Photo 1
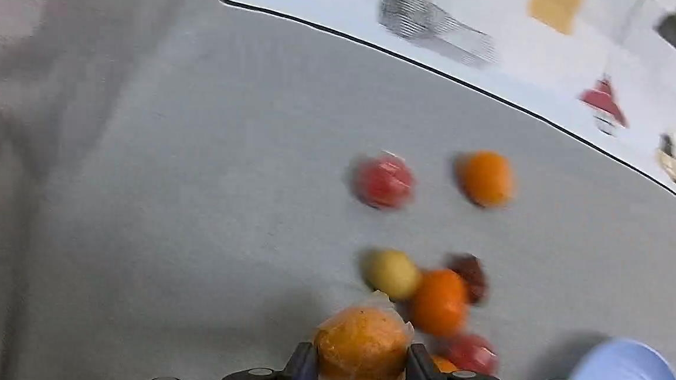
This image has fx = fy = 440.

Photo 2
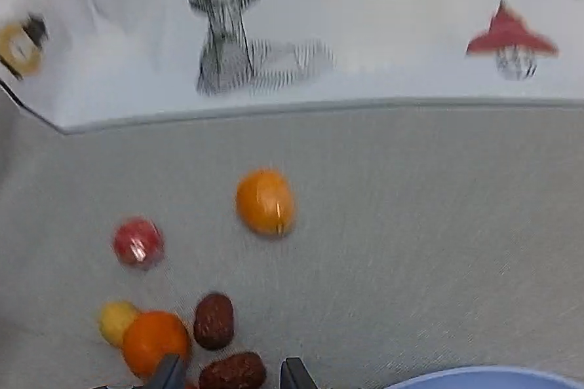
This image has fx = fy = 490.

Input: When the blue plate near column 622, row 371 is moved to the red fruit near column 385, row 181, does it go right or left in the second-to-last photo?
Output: Left
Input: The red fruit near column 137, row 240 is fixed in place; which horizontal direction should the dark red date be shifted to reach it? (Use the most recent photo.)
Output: Left
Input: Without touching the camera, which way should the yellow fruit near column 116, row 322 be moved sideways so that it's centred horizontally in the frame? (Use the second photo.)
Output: Right
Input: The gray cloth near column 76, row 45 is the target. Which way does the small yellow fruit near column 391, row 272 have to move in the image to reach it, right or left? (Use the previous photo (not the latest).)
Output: Left
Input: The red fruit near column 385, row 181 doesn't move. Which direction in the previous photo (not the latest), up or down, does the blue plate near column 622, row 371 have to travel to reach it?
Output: Up
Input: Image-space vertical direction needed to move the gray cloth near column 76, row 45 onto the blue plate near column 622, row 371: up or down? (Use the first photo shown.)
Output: Down
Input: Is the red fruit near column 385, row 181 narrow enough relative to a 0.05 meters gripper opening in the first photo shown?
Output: Yep
